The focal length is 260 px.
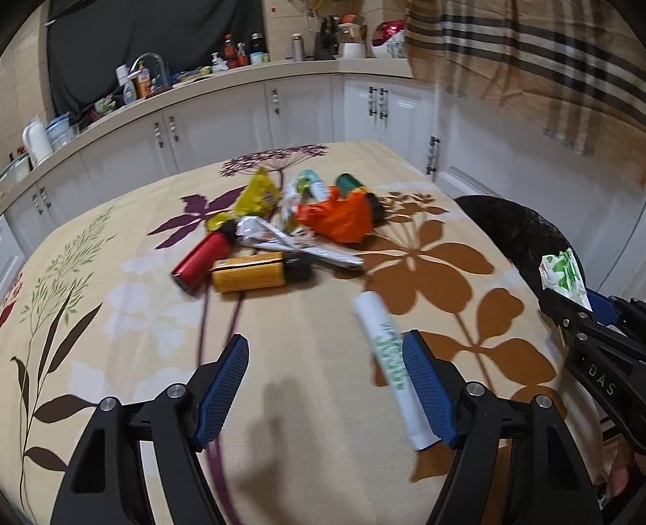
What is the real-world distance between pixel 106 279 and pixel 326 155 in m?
0.329

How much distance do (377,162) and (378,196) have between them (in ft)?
0.312

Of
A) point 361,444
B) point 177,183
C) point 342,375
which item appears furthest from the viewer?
point 177,183

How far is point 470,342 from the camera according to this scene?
0.450ft

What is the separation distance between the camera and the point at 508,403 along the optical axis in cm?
6.4

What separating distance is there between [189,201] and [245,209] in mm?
121

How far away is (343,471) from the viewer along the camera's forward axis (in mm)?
93

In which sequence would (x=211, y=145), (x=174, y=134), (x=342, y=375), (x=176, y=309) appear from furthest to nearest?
1. (x=211, y=145)
2. (x=174, y=134)
3. (x=176, y=309)
4. (x=342, y=375)

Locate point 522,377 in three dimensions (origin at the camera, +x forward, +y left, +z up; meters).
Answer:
(0.113, -0.122, -0.069)

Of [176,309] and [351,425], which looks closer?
[351,425]

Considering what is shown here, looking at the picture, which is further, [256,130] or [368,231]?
[256,130]

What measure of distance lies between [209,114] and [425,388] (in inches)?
44.72

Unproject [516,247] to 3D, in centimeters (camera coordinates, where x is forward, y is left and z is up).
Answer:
(40.9, -38.0, 3.4)

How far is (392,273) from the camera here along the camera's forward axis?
0.185m

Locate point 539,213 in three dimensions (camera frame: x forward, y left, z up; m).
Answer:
(0.396, -0.449, 0.107)

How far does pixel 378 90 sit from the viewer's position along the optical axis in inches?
29.96

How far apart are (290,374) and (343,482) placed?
0.066m

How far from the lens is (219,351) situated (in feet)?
0.480

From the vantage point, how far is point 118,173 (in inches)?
32.46

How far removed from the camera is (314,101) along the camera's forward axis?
38.94 inches

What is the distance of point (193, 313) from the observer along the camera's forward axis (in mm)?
169

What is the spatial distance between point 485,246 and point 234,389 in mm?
219
